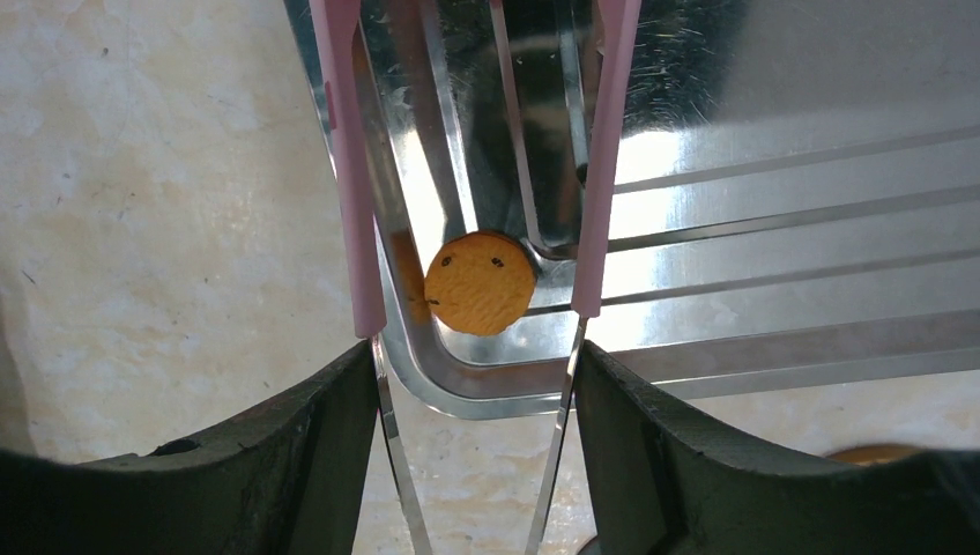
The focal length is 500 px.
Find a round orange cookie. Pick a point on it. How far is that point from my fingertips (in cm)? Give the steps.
Where the fingertips would meet: at (477, 350), depth ≈ 14.9 cm
Round orange cookie: at (481, 272), depth ≈ 19.1 cm
Ahead = object depth − fingertip depth = 19.1 − 14.9 = 4.2 cm
Right of the fingertips ≈ 0.0 cm
Down from the fingertips ≈ -2.4 cm
Distance = √(ahead² + right² + down²) = √(4.2² + 0.0² + (-2.4)²) = 4.8 cm
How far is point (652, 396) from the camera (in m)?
0.101
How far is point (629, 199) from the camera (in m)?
0.183
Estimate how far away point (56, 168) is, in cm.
19.8
